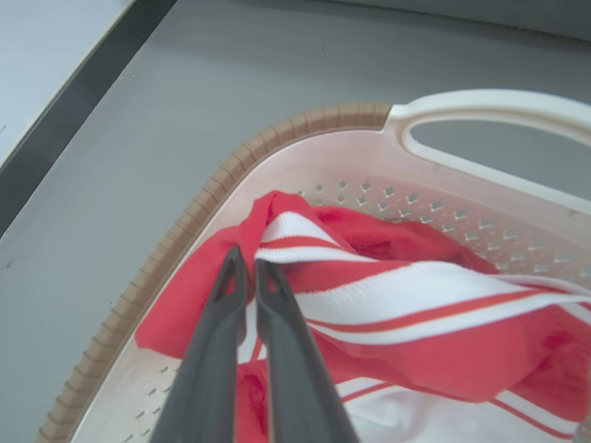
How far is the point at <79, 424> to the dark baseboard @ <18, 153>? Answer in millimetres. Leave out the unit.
339
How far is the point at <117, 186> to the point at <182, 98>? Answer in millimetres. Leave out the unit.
132
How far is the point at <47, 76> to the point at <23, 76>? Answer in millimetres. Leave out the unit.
28
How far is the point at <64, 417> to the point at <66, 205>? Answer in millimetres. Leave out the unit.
290
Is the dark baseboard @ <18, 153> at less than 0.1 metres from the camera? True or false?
false
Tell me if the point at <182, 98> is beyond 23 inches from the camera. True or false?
false
